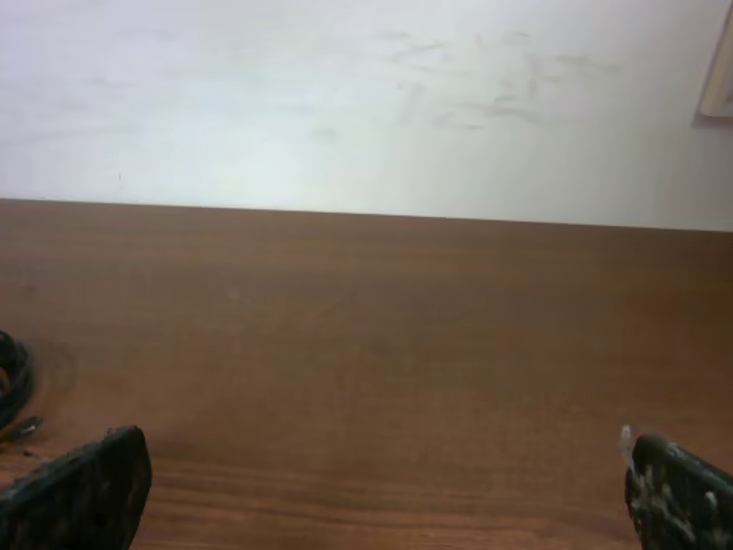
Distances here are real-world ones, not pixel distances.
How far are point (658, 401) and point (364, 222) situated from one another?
375mm

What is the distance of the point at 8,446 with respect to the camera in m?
0.310

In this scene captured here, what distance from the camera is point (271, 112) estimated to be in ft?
1.897

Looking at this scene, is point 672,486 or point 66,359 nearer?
point 672,486

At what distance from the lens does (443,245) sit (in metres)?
0.559

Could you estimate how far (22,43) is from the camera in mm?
564

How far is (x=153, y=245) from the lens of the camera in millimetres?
548

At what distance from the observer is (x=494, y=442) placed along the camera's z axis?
31.2 centimetres

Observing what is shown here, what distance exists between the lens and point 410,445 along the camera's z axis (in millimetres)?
311

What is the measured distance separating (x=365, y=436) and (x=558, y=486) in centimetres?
11.9

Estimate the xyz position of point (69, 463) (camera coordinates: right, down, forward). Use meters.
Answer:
(-0.046, 0.029, 0.078)

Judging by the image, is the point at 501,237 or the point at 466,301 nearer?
the point at 466,301

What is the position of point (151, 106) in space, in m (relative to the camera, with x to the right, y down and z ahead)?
(-0.248, -0.196, 0.586)

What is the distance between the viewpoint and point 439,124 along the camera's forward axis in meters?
0.568

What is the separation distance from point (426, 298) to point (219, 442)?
0.738 feet

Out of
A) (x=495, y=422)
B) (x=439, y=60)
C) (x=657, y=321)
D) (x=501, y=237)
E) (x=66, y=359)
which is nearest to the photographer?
(x=495, y=422)

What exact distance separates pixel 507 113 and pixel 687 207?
0.260m
